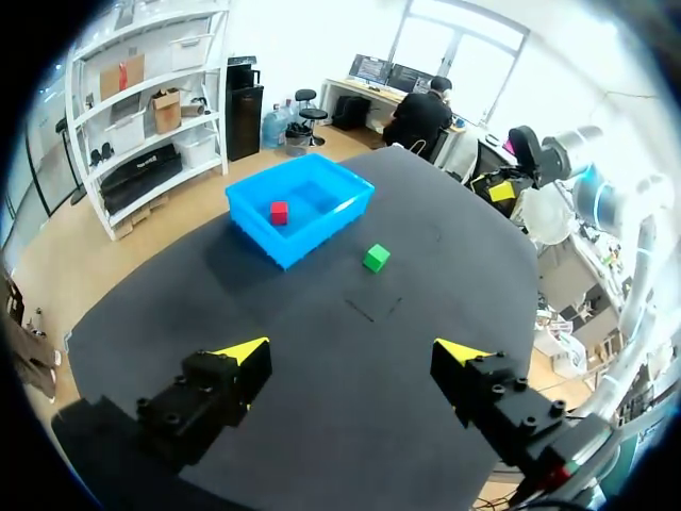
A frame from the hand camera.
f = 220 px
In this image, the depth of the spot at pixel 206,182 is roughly 144 centimeters.
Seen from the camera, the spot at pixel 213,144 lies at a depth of 132 centimeters.
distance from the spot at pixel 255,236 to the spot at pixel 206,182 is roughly 159 centimeters
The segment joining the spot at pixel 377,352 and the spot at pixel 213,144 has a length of 182 centimeters.
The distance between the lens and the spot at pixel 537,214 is 98 centimeters.
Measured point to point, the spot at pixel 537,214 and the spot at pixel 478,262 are 101 centimeters apart.
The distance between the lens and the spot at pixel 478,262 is 47 centimeters.
